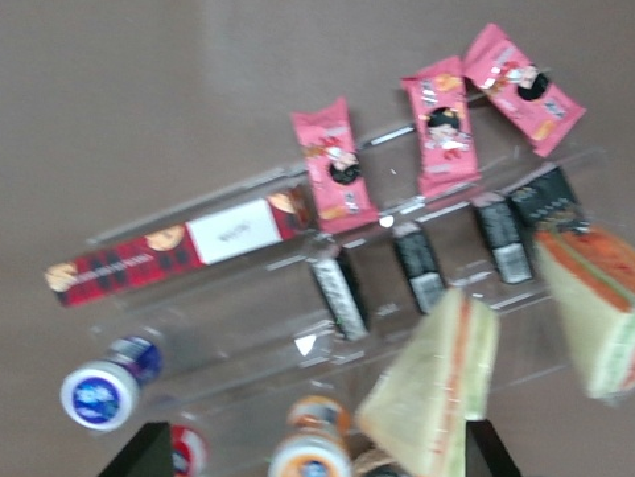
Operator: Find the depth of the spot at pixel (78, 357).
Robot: 61.8 centimeters
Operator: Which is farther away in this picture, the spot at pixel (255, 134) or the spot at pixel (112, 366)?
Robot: the spot at pixel (255, 134)
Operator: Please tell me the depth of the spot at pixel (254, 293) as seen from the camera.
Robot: 57.7 centimeters
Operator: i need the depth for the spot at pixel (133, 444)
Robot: 12.8 centimeters
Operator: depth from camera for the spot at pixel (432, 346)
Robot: 38.0 centimeters
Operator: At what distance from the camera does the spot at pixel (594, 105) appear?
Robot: 51.6 centimeters
